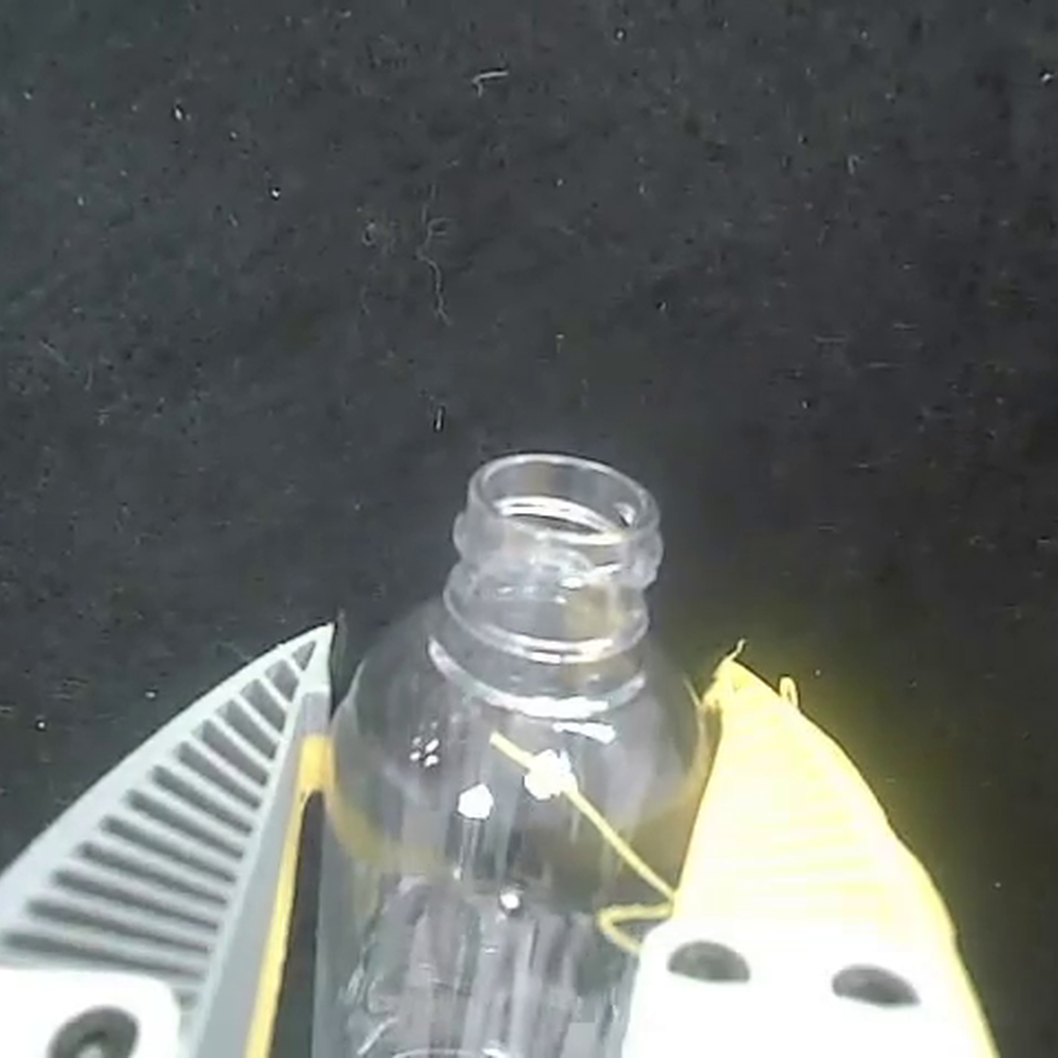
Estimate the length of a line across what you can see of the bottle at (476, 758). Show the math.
Physical span ≈ 4.2 cm
Edge pixels: (332, 749), (704, 774)
Apparent span = √((704 - 332)² + (774 - 749)²) = 373 px
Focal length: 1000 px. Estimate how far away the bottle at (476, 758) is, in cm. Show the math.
Depth = focal length × physical span / apparent span = 1000 × 4.2 / 373 = 11.3 cm
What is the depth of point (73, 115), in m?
0.154
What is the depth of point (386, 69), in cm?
15.3
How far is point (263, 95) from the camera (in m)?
0.154
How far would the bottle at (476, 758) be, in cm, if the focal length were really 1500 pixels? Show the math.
Depth = focal length × physical span / apparent span = 1500 × 4.2 / 373 = 16.9 cm
